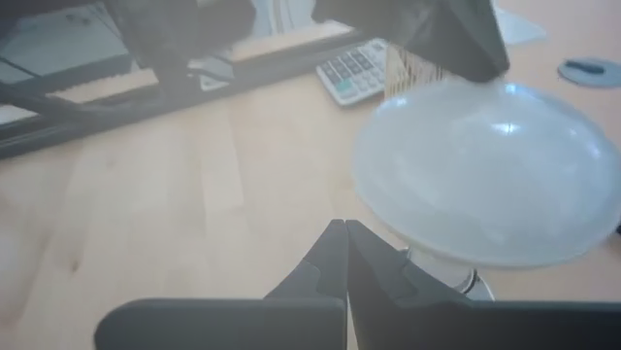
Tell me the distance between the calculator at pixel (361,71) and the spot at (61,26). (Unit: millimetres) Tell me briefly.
About 3978 millimeters.
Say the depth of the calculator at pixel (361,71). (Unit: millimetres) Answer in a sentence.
The camera is 456 millimeters from the calculator at pixel (361,71).
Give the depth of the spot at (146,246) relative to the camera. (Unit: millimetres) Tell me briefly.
319 millimeters.
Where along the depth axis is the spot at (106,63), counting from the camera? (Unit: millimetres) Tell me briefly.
Maybe 2396 millimeters.
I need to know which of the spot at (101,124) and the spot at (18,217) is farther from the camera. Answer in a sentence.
I'd go with the spot at (101,124).
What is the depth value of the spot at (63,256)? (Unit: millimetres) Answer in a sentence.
I'd say 324 millimeters.
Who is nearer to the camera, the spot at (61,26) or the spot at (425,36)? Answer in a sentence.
The spot at (425,36) is closest.
